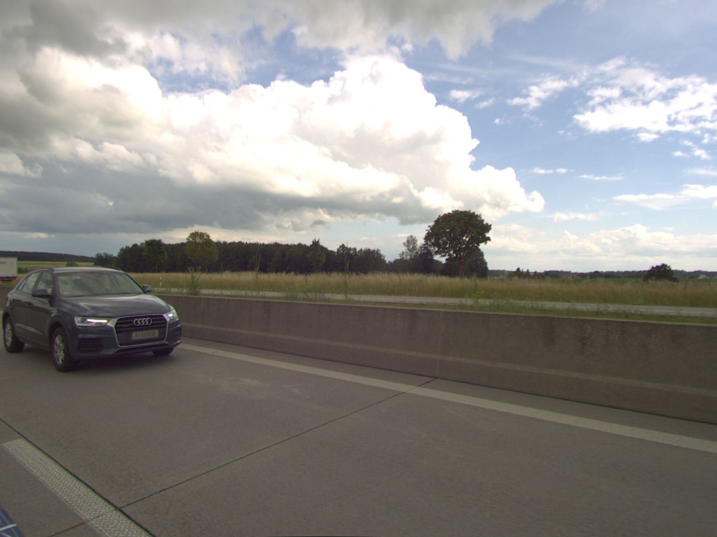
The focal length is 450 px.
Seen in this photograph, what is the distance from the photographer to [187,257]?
62.5 m

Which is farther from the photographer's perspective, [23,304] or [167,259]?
[167,259]

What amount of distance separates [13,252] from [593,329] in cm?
7499

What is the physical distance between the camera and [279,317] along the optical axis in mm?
8198

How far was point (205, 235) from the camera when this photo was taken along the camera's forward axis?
63.7m

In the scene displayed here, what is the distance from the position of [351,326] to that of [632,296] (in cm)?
2298

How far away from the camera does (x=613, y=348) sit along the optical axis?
5057 millimetres

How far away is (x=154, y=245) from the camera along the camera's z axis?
70940 millimetres

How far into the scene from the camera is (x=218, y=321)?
933 cm

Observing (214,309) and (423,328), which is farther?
(214,309)

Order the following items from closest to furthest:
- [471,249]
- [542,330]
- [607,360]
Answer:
[607,360], [542,330], [471,249]

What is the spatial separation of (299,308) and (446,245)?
3221 centimetres

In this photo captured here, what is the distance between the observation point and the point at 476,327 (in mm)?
5972

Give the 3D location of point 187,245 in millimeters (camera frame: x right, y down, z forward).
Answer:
(-24345, -3215, 61980)

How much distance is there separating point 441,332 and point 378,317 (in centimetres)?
108

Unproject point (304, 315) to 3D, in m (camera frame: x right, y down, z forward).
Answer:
(-0.96, 0.81, 7.83)

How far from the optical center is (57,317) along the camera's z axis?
8664mm

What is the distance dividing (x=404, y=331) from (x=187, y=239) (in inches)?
2432

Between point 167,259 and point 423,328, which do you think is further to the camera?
point 167,259

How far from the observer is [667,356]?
479 cm

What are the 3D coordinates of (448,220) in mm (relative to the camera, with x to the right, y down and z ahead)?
(7674, -3966, 38963)

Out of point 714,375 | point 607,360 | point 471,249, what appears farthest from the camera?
point 471,249

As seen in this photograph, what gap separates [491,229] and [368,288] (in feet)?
39.2
